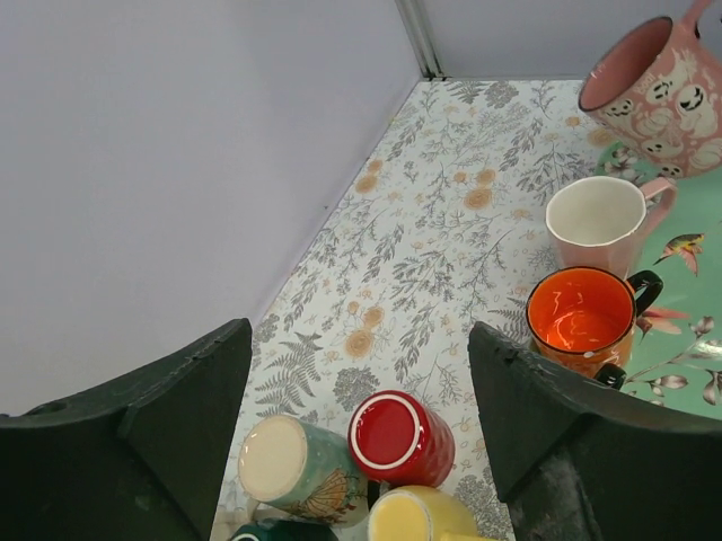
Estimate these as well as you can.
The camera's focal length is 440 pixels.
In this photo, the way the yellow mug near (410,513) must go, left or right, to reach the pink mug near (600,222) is right.
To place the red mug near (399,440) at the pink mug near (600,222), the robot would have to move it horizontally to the right in the image.
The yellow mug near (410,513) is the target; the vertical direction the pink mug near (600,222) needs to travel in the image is down.
